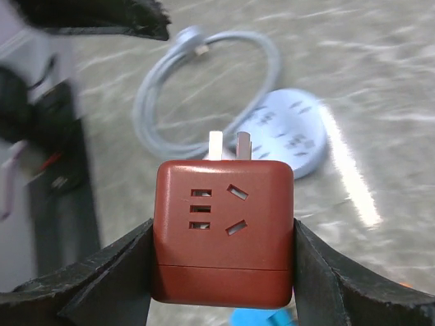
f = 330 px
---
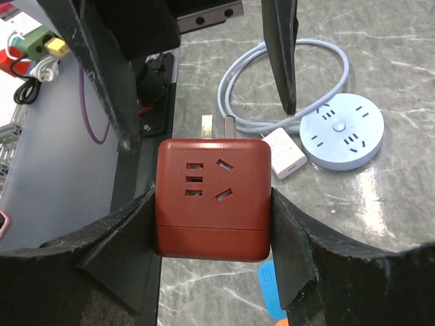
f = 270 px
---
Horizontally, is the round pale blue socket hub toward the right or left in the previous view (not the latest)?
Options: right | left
right

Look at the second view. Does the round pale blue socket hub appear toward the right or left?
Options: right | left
right

